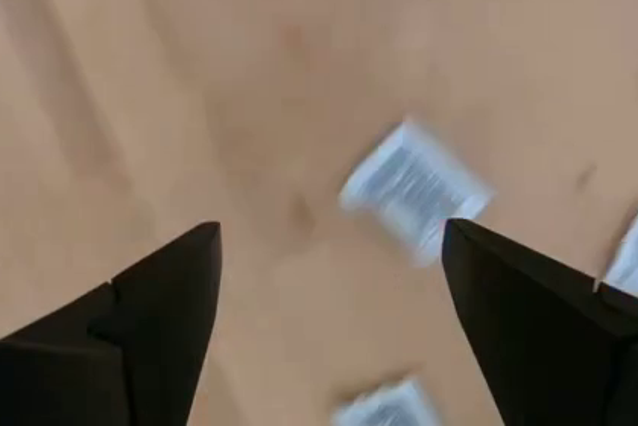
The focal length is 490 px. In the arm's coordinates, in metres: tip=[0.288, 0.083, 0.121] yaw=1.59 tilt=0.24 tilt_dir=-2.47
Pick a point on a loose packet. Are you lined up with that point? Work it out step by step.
Loose packet: pixel (415, 187)
Spot straight below the gripper: (344, 150)
Offset right in the picture ≈ 0.034 m
Offset up in the picture ≈ -0.017 m
Picture right, in the arm's axes = (cos(yaw), sin(yaw)) = (cos(1.59), sin(1.59)) = (-0.019, 1.000)
Picture up, in the arm's axes = (-sin(yaw), cos(yaw)) = (-1.000, -0.019)
Move = offset right × picture right + offset up × picture up = 0.034 × (-0.019, 1.000) + (-0.017) × (-1.000, -0.019) = (0.016, 0.034) m
Target = tip + move = (0.288, 0.083) + (0.016, 0.034) = (0.304, 0.117) m
Distance to move = √(0.016² + 0.034²) = 0.038 m
Lined up (within 0.02 m)? 0.038 ≥ 0.02, so no
